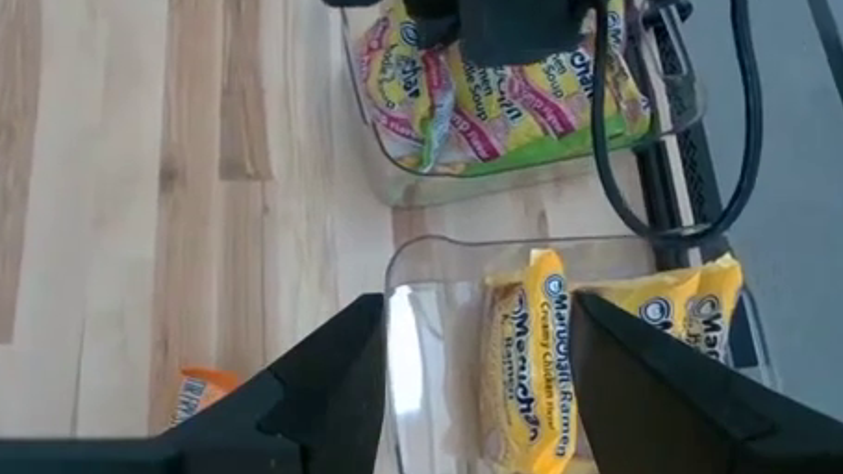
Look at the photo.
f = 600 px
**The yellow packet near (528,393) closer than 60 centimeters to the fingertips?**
Yes.

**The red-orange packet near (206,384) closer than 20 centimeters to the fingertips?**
No.

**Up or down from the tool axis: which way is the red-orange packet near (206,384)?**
Down.

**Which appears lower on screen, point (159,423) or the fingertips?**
Point (159,423).

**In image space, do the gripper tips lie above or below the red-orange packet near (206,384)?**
Above.

